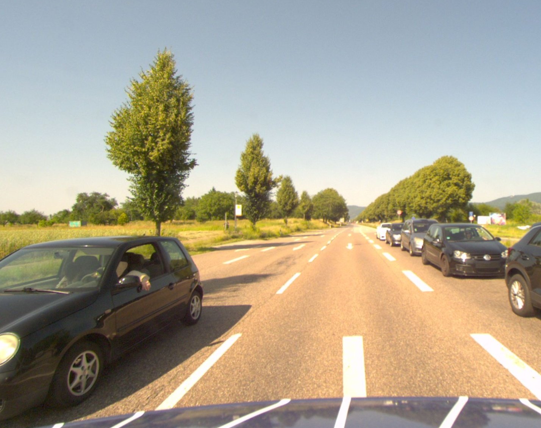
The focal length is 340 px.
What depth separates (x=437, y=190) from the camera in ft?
224

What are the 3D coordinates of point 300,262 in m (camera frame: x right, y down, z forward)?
(1.34, 2.00, 14.25)

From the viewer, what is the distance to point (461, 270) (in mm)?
7732

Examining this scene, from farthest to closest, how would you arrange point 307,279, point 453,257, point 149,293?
1. point 307,279
2. point 453,257
3. point 149,293

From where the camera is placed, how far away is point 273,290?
868 cm

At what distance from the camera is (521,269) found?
449cm

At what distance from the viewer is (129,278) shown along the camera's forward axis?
193 inches

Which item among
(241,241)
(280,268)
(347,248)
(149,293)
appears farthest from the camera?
(241,241)

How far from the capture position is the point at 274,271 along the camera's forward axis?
12.1 m

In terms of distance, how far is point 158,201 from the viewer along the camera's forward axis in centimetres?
2032

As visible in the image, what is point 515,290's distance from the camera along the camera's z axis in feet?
15.3

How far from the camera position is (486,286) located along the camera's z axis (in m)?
7.51

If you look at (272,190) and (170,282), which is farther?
(272,190)

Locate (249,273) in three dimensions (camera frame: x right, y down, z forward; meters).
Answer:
(-0.59, 1.98, 11.79)

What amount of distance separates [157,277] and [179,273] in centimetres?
39

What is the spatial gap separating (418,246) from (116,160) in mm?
15891

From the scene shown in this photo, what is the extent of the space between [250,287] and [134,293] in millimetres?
5328

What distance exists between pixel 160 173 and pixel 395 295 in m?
15.8

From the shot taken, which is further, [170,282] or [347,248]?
[347,248]

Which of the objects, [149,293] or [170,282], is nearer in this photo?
[149,293]

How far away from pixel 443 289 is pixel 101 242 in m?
23.0

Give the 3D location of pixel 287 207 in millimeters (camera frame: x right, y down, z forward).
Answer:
(3409, -1065, 59292)

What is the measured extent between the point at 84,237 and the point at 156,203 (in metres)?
7.40
